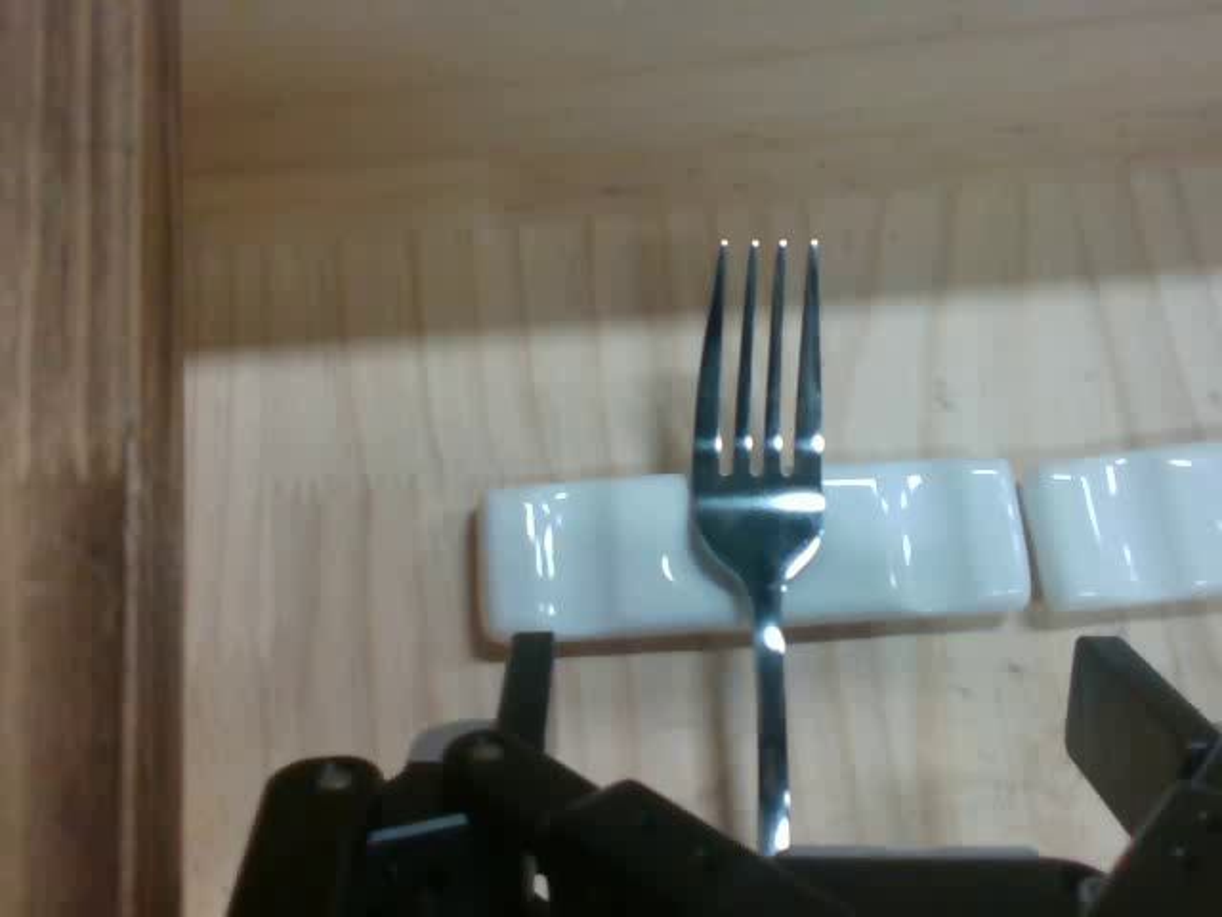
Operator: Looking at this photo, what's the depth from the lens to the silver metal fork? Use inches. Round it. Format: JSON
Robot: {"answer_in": 9}
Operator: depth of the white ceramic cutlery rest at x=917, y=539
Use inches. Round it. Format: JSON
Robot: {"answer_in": 10}
